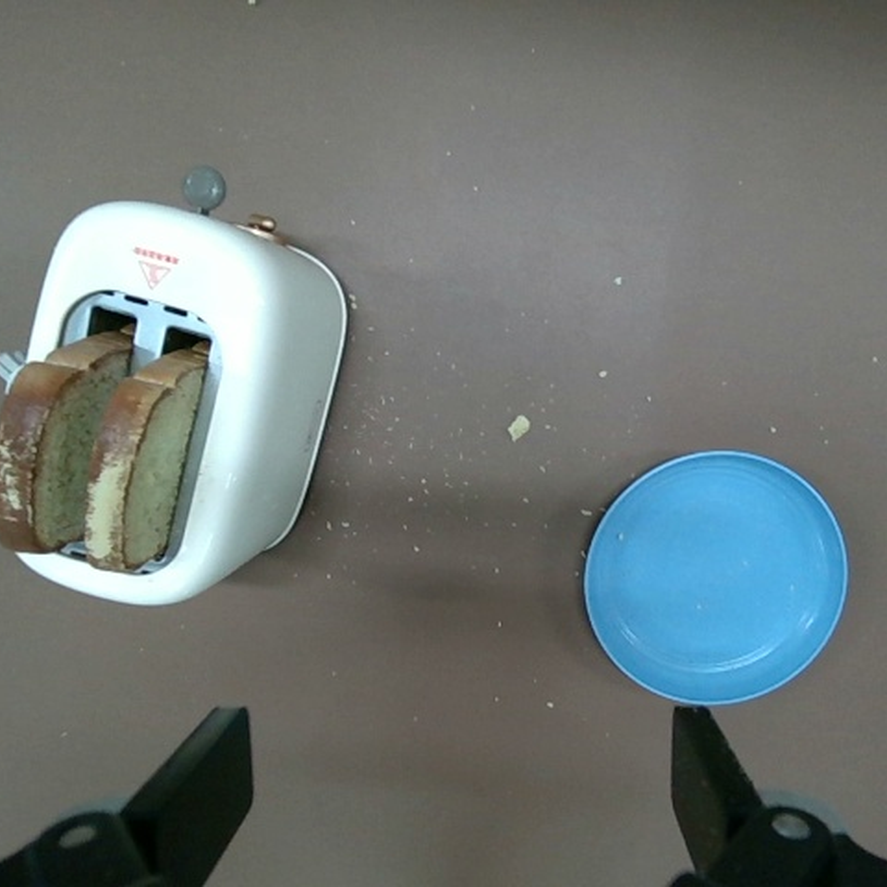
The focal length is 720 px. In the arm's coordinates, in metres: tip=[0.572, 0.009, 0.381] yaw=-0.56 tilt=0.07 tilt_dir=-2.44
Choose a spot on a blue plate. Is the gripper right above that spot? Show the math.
Blue plate: pixel (717, 558)
Spot straight below the gripper: (507, 453)
Gap right in the image ≈ 0.161 m
Gap up in the image ≈ -0.084 m
Image right, in the arm's axes = (cos(yaw), sin(yaw)) = (cos(-0.56), sin(-0.56)) = (0.847, -0.531)
Image up, in the arm's axes = (-sin(yaw), cos(yaw)) = (0.531, 0.847)
Move = gap right · image right + gap up · image up = 0.161 · (0.847, -0.531) + (-0.084) · (0.531, 0.847) = (0.092, -0.157) m
Goal = tip + move = (0.572, 0.009) + (0.092, -0.157) = (0.664, -0.148) m
Length of the move = √(0.092² + (-0.157)²) = 0.182 m
Lined up (within 0.02 m)? 0.182 ≥ 0.02, so no
